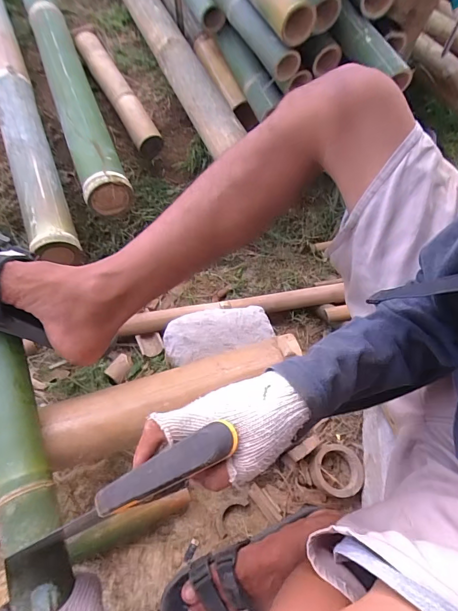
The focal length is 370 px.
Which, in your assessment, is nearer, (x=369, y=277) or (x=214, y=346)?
(x=369, y=277)

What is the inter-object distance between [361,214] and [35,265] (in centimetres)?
39.9

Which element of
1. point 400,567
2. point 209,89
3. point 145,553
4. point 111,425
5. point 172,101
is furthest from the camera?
point 172,101

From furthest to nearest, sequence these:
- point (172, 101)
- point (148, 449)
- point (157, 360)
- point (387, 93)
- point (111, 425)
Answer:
point (172, 101)
point (157, 360)
point (111, 425)
point (387, 93)
point (148, 449)

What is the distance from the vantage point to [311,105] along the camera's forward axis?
407 mm

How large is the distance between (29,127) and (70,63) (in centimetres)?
21.9

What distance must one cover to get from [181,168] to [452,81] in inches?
24.65

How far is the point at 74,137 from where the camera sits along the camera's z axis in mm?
673

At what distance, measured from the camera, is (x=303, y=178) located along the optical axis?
449 mm

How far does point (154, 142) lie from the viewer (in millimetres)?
824

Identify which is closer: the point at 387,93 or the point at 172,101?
the point at 387,93

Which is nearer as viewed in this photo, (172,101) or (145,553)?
(145,553)

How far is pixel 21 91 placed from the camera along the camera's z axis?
76.3 cm

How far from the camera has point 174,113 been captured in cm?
91.0

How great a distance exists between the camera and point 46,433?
0.472 m

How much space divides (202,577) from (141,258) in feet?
1.443

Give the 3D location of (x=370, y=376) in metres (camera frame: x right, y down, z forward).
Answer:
(0.127, 0.063, 0.335)

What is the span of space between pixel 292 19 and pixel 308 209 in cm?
38.6

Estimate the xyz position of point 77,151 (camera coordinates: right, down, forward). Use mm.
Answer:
(-271, -275, 666)

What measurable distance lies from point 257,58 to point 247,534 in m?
0.844

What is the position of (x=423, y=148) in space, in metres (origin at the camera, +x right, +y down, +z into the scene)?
(0.220, -0.177, 0.422)

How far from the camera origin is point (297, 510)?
58.9cm

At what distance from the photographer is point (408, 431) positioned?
0.445m
